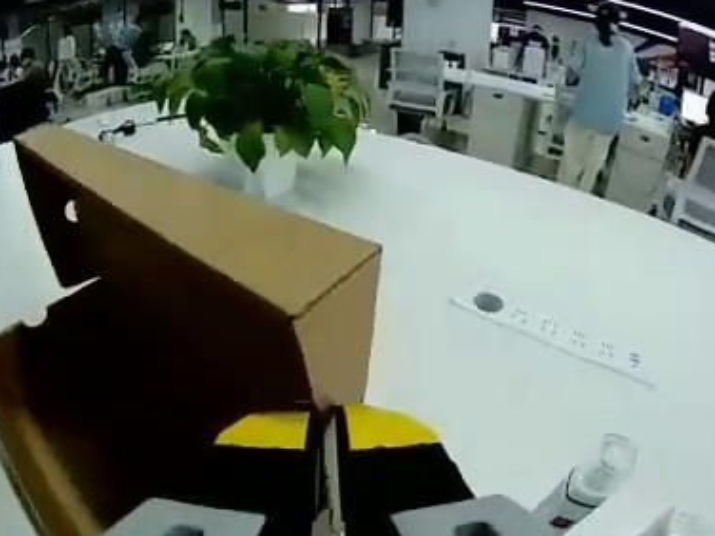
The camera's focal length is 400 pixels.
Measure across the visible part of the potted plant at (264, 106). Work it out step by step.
Real size ≈ 24.4 cm
Opposite edges: (223, 153), (317, 48)
Apparent size = sqrt((317 - 223)^2 + (153 - 48)^2) = 141 px
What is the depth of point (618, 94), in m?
1.914
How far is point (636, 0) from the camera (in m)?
3.740
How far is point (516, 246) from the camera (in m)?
0.600
